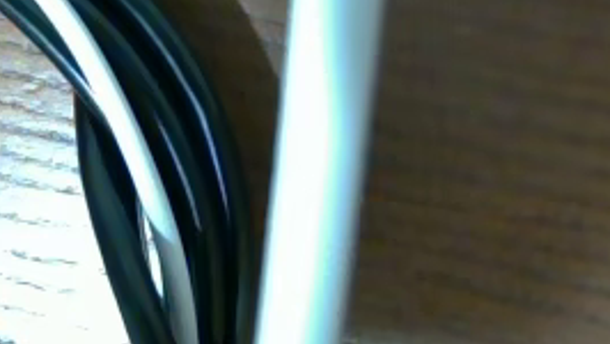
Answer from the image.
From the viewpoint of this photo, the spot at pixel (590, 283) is 10.3 centimetres away.
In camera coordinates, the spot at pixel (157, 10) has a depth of 9.2 centimetres.
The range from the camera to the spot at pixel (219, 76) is 9.9 centimetres.
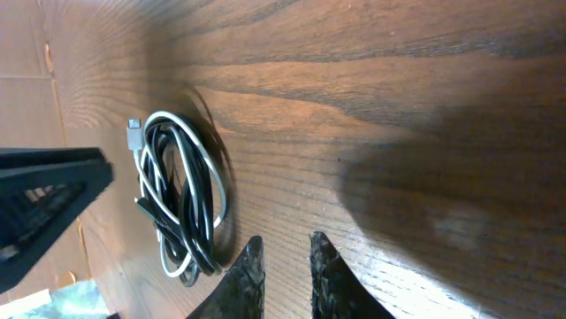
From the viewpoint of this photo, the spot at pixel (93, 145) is 47.3 centimetres away.
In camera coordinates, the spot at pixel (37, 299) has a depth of 79.2 centimetres.
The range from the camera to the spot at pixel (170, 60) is 19.9 centimetres.
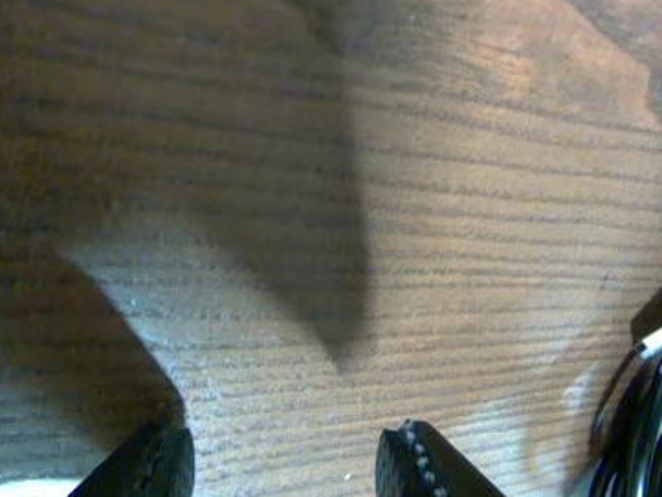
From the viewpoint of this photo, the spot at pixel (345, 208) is 9.6 centimetres away.
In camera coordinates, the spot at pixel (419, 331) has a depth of 11.8 centimetres.
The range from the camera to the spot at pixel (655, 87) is 12.7 centimetres.
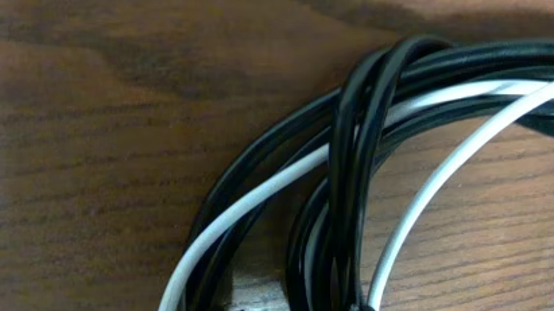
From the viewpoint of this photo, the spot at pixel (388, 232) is 10.9 centimetres away.
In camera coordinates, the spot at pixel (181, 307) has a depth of 9.8 centimetres.
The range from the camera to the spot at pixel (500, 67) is 10.2 centimetres.
